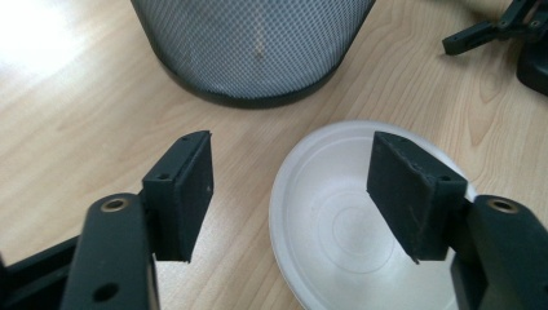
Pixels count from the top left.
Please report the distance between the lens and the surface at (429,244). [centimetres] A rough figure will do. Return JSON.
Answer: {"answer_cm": 8}
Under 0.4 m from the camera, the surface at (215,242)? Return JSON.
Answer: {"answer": true}
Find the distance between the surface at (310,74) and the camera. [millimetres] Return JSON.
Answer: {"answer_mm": 227}
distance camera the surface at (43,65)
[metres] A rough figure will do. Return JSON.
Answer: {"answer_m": 0.24}
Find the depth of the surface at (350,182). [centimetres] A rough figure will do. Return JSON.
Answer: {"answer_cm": 21}
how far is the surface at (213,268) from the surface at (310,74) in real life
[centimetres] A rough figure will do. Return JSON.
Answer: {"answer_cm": 16}
